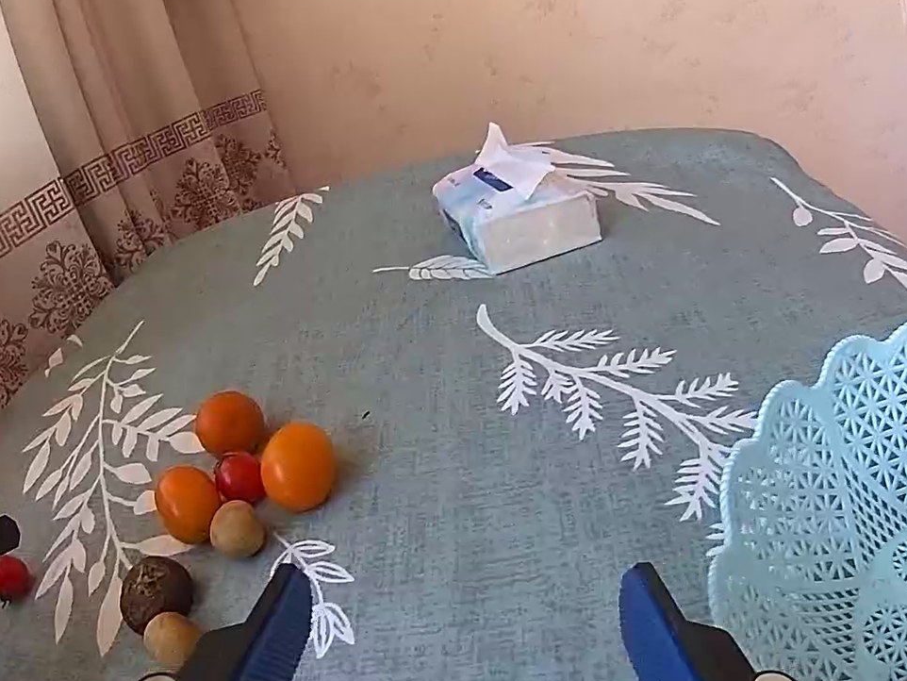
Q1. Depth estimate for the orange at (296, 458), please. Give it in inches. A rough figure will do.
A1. Around 10 in.

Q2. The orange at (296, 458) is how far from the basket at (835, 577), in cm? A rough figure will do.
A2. Estimated: 23 cm.

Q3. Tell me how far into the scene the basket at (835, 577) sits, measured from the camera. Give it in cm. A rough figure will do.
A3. 17 cm or so.

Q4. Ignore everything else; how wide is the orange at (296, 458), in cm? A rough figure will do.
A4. About 4 cm.

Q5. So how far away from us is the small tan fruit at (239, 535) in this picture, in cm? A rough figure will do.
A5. 25 cm or so.

